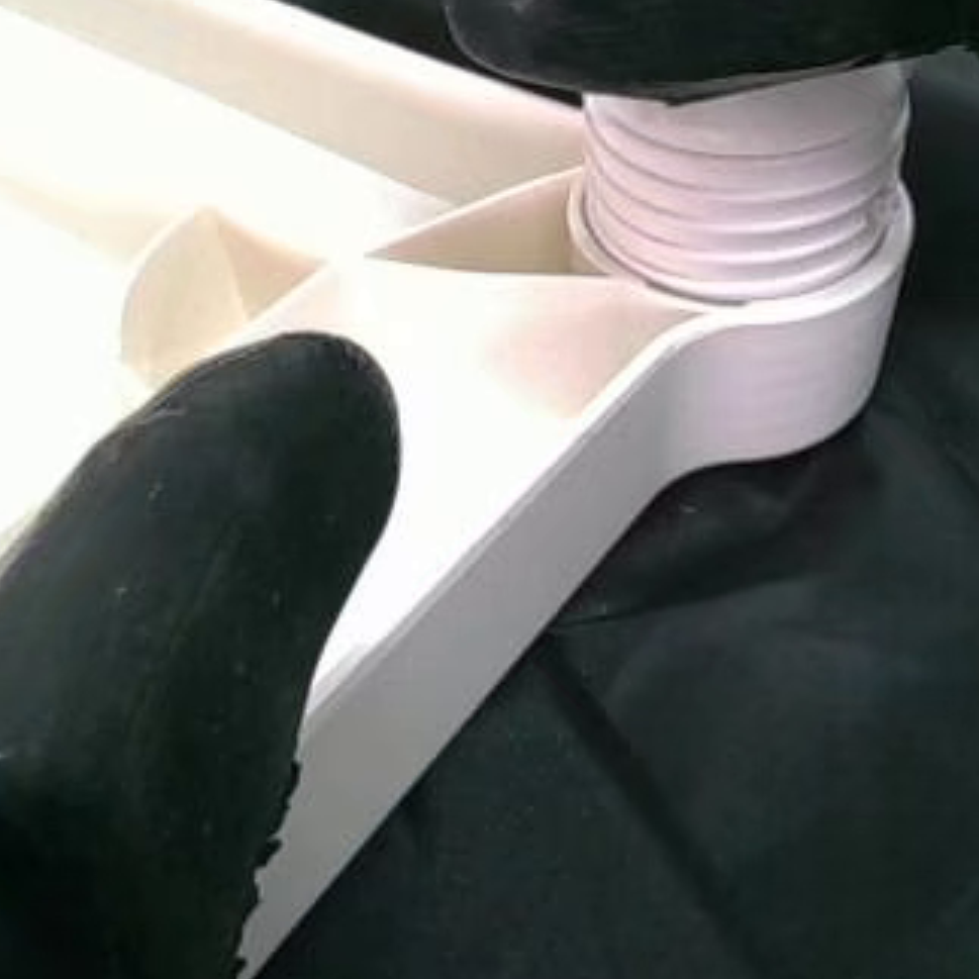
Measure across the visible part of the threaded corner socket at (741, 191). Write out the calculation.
Physical span ≈ 5.5 cm
Endpoints: (569, 208), (898, 176)
Span in pixels = √((898 − 569)² + (208 − 176)²) = 331 px
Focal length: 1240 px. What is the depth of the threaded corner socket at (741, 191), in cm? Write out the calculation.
Distance from the camera = focal length × physical span ÷ span in pixels = 1240 × 5.5 ÷ 331 = 20.6 cm
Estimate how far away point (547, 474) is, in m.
0.18
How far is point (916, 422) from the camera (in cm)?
23.8
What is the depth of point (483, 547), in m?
0.17
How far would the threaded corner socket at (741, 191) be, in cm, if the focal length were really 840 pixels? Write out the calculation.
Distance from the camera = focal length × physical span ÷ span in pixels = 840 × 5.5 ÷ 331 = 14.0 cm
